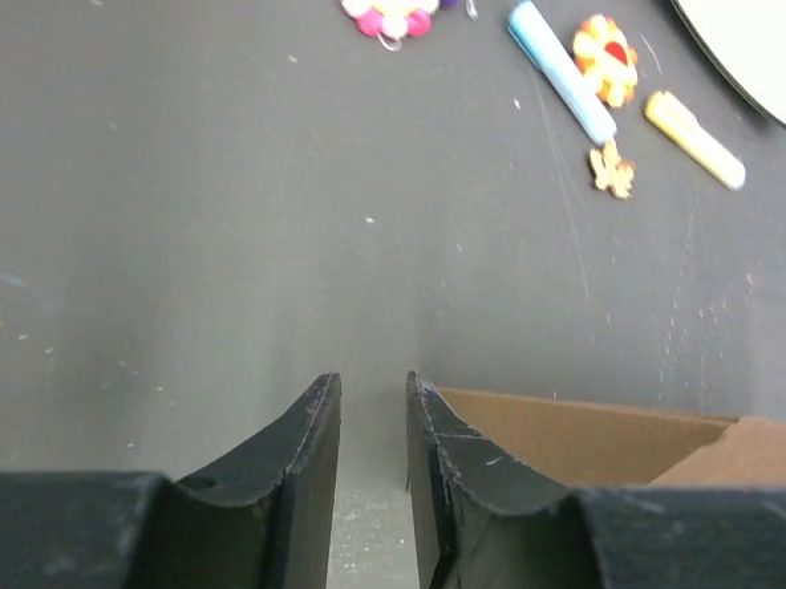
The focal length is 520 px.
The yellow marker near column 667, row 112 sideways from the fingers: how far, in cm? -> Right by 24.3 cm.
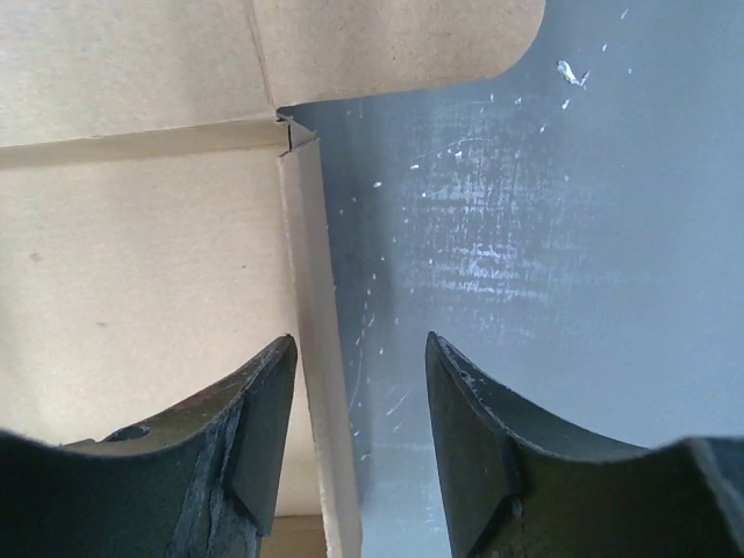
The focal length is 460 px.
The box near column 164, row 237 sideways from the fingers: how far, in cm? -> Left by 8.0 cm.
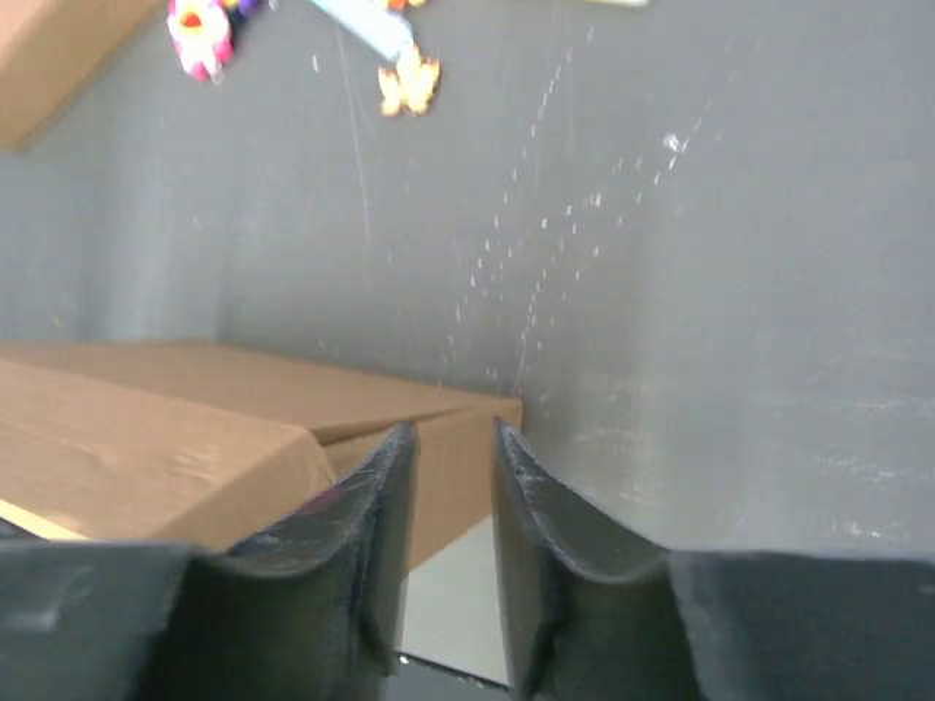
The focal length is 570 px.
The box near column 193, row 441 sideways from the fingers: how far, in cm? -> Left by 7.9 cm.
